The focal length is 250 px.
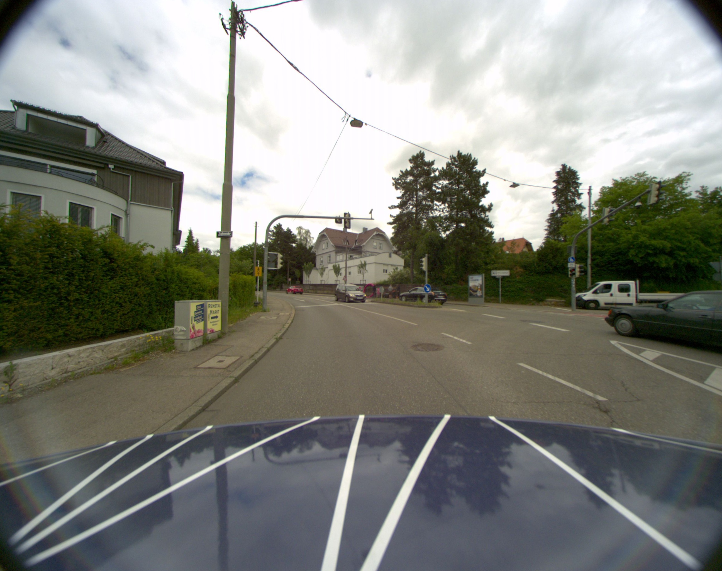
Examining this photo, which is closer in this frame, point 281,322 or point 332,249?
point 281,322

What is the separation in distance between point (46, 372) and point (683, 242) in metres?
30.6

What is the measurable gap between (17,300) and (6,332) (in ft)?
1.58

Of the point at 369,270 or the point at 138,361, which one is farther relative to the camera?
the point at 369,270

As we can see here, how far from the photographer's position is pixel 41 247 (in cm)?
413

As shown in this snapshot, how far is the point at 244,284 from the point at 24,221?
11749 millimetres

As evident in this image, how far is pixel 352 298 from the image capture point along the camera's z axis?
2054 cm

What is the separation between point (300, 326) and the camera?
10.7 meters

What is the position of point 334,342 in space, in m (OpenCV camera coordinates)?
(-0.82, 1.62, 7.62)

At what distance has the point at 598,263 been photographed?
20.7 meters

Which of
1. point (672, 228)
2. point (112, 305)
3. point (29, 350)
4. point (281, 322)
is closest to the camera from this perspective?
point (29, 350)

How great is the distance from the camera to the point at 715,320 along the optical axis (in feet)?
17.3

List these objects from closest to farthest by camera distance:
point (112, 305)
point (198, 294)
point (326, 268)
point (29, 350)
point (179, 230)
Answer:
1. point (29, 350)
2. point (112, 305)
3. point (198, 294)
4. point (179, 230)
5. point (326, 268)

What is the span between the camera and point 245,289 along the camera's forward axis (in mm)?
15534

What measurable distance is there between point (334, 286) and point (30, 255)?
39.9 metres

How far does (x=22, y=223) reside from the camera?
3.79 metres

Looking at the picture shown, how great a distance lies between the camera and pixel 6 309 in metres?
3.64

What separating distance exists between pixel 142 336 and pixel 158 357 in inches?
48.0

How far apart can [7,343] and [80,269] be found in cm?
160

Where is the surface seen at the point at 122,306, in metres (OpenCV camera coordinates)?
(-5.19, 0.40, 5.49)

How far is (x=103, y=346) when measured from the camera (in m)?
5.10

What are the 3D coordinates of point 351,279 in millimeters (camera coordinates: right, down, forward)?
(-2010, -1619, 47938)

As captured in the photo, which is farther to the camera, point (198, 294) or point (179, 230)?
point (179, 230)
